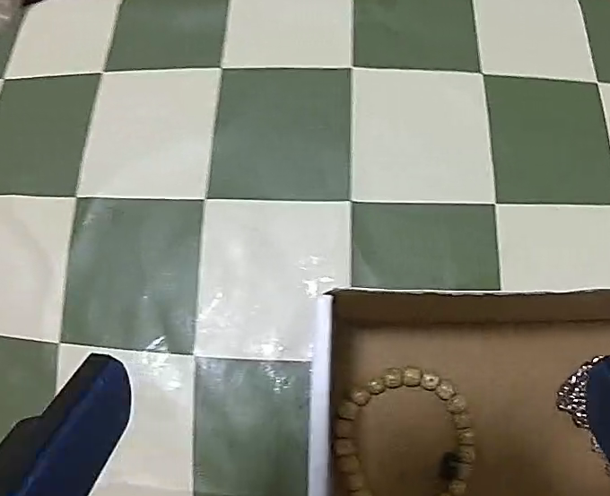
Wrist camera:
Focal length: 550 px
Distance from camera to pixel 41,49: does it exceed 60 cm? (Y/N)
N
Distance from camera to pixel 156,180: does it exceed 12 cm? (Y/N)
Y
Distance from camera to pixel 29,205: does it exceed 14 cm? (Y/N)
Y
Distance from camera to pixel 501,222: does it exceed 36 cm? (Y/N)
N
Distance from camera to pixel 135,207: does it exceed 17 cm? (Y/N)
Y
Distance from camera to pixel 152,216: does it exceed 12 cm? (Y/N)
Y
